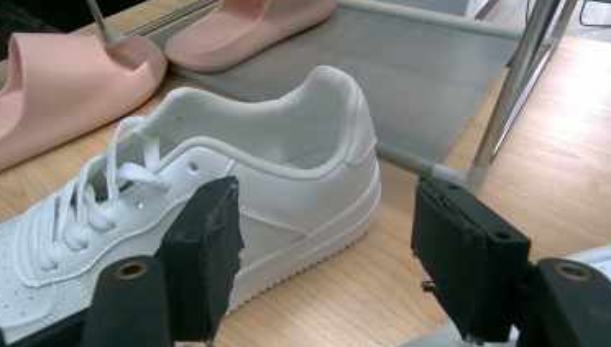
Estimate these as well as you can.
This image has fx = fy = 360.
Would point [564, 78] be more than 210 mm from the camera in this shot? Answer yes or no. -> yes
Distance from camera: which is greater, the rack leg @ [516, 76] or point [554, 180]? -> Point [554, 180] is farther.
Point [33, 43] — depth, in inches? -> The camera is 12.0 in from point [33, 43].
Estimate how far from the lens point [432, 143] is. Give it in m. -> Roughly 0.301 m from the viewpoint.
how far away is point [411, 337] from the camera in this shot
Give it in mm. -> About 195 mm.
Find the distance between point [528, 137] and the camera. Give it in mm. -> Roughly 303 mm.
